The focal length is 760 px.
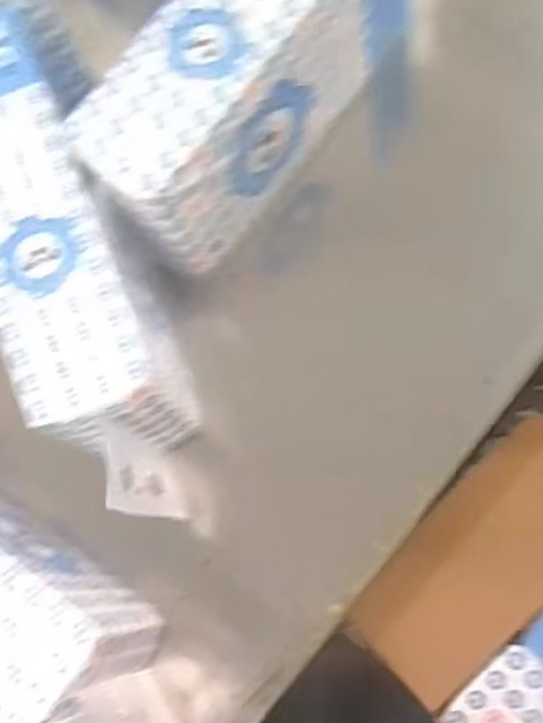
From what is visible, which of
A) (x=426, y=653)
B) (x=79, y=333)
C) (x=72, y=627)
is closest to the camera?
(x=72, y=627)

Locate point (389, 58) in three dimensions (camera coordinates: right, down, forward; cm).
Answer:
(11.3, -27.2, 75.3)

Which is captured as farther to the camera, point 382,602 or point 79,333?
point 382,602

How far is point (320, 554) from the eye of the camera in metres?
0.633

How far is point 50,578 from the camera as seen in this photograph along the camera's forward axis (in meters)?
0.520

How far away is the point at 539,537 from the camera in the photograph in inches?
24.09

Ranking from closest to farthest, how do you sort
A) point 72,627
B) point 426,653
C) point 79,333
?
point 72,627
point 79,333
point 426,653

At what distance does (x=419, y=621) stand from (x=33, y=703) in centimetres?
31.3

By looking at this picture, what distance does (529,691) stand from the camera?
56.4 cm

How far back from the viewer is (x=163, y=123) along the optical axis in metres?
0.583

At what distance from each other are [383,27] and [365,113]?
3.16 inches

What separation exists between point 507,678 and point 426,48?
661 mm

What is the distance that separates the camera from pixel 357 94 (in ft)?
2.429

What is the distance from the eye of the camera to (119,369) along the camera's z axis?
53.0 cm

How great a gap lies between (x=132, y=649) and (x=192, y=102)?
40.5 centimetres

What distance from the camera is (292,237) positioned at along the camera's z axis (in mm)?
806

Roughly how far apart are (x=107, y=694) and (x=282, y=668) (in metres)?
0.145

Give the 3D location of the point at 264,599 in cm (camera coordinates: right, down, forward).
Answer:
(-0.5, 20.9, 63.5)

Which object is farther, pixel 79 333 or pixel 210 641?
pixel 210 641

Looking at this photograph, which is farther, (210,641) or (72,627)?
(210,641)

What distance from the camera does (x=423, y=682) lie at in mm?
592

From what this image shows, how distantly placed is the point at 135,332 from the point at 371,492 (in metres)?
0.242

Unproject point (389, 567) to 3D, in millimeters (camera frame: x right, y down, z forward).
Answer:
(104, 184, 644)
